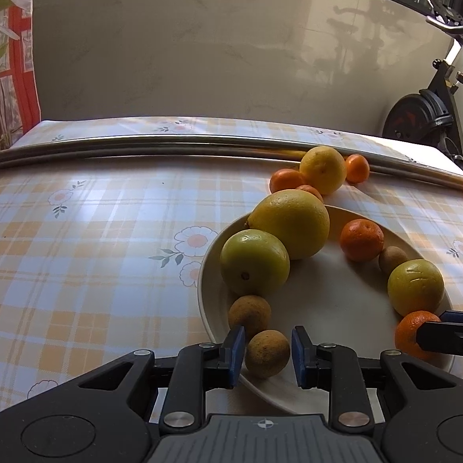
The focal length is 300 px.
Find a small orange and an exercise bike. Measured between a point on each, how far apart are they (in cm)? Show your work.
Small orange: at (361, 236), depth ~ 23.8 cm
Exercise bike: at (425, 118), depth ~ 103.7 cm
Gap across the image ~ 84.8 cm
Depth gap = 103.7 - 23.8 = 79.9 cm
Straight-line distance = sqrt(gap across the image**2 + depth gap**2) = sqrt(84.8**2 + 79.9**2) = 116.5 cm
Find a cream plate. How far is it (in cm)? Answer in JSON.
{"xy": [339, 298], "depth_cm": 22.3}
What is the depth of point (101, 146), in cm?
31.1
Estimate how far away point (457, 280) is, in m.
0.26
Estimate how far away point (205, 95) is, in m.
1.30
